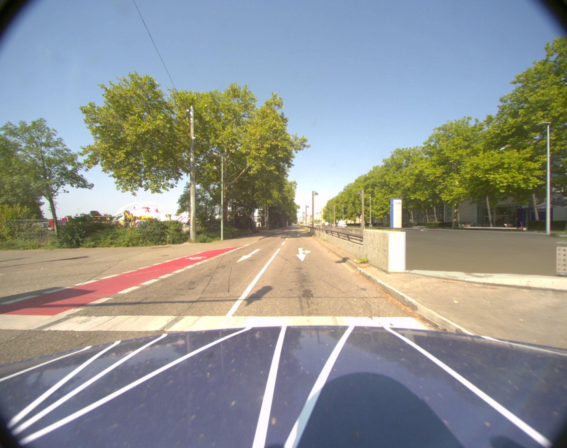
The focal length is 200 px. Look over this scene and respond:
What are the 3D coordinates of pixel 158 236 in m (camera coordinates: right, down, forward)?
(-9.72, 0.77, 15.34)

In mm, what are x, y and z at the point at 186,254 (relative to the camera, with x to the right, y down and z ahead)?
(-6116, 1771, 12381)

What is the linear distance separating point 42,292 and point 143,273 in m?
2.46

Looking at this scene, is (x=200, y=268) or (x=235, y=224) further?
(x=235, y=224)

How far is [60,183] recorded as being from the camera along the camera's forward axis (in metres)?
13.8

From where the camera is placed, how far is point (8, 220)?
47.3 feet

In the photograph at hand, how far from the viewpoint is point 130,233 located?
48.8ft

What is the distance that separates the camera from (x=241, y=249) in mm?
14404

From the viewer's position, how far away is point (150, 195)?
16.0 meters

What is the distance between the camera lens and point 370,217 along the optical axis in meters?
55.6

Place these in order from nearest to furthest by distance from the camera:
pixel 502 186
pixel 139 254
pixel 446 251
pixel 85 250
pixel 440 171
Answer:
pixel 446 251
pixel 139 254
pixel 85 250
pixel 502 186
pixel 440 171

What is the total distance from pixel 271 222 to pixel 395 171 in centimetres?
3453

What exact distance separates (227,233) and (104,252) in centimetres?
1004

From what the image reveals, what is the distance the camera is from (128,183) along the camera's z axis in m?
16.1

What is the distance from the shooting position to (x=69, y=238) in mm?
13565

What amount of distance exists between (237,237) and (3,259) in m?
16.4

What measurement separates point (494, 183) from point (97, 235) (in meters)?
32.4

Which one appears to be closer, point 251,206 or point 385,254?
point 385,254

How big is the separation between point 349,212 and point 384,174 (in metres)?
34.3

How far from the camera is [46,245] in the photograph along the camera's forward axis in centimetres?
1372

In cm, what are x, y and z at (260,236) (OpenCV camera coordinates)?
(-322, 139, 2696)

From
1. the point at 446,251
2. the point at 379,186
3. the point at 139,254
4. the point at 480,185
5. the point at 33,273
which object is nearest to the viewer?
the point at 446,251
